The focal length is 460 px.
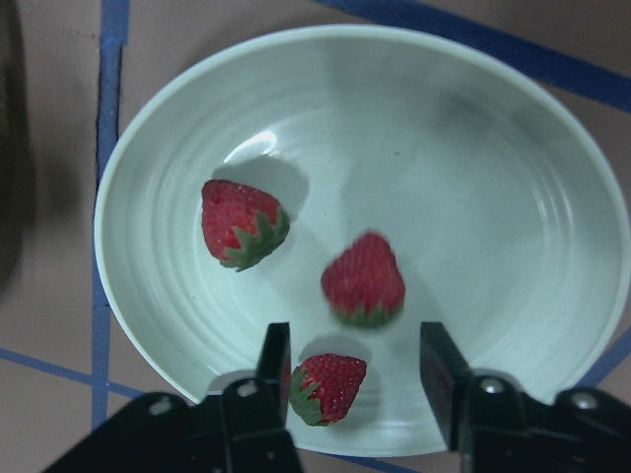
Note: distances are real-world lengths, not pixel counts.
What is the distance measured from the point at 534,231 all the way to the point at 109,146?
0.546ft

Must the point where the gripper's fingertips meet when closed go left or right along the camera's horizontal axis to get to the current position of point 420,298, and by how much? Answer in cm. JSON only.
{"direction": "right", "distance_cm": 3.0}

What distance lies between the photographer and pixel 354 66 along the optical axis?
138mm

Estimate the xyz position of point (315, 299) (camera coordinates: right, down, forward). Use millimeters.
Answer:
(-4, 28, 205)

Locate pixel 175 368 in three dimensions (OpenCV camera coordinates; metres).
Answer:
(-0.069, 0.062, 0.215)

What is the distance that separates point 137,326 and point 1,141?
0.309ft

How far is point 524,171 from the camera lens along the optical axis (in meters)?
0.15

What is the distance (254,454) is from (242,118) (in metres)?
0.11

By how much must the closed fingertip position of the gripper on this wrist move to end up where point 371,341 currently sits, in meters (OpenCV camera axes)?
(0.011, 0.011, 0.055)

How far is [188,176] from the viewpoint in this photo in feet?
0.57

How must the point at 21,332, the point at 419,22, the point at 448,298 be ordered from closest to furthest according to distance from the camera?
the point at 419,22, the point at 448,298, the point at 21,332

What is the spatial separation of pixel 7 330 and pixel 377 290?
21.3 centimetres

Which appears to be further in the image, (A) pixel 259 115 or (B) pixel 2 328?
(B) pixel 2 328

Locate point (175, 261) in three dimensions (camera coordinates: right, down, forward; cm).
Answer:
(-6.3, 1.1, 19.6)

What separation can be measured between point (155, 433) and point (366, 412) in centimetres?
15.5

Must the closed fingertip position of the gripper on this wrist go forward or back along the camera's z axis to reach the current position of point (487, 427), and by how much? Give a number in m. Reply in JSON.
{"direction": "back", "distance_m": 0.070}

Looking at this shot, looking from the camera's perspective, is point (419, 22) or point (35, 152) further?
point (35, 152)

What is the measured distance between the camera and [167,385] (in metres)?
0.26

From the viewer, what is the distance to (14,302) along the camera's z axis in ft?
0.79

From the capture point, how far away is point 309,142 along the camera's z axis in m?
0.16

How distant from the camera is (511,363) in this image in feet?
0.66

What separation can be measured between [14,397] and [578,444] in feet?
1.06

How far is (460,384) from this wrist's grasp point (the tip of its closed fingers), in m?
0.05

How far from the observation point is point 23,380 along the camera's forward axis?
0.915 feet

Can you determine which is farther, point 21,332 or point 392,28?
point 21,332

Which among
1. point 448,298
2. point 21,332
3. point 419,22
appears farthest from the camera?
point 21,332

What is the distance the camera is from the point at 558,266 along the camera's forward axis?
0.566 ft
